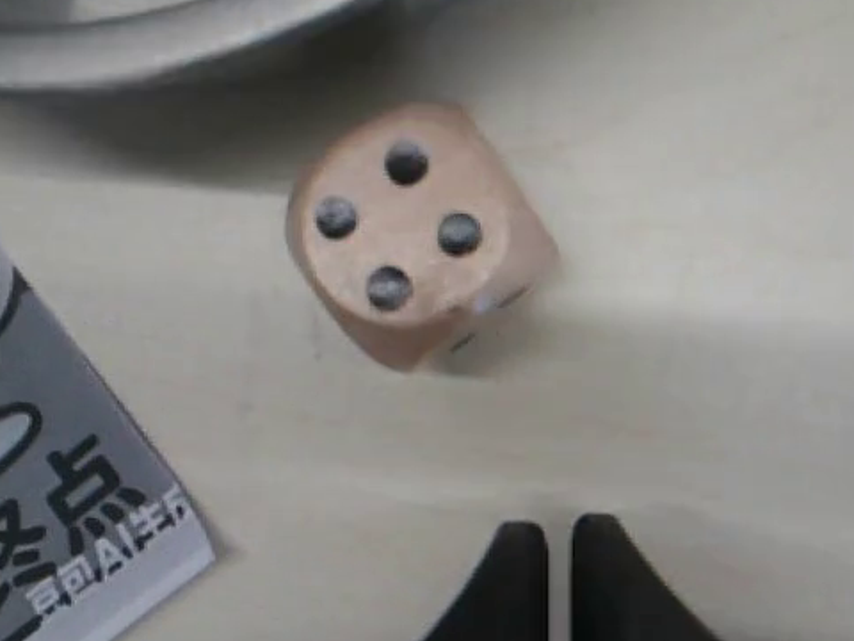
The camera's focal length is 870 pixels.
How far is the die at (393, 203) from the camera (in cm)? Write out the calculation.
Physical size ≈ 3.0 cm
Opposite edges: (347, 133), (478, 329)
Size in the image = √((478 - 347)² + (329 - 133)²) = 236 px
Depth = focal length · physical size / size in the image = 870 · 3.0 / 236 = 11.1 cm
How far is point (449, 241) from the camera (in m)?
0.11
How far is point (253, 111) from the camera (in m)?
0.14
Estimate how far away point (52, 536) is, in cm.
14.8
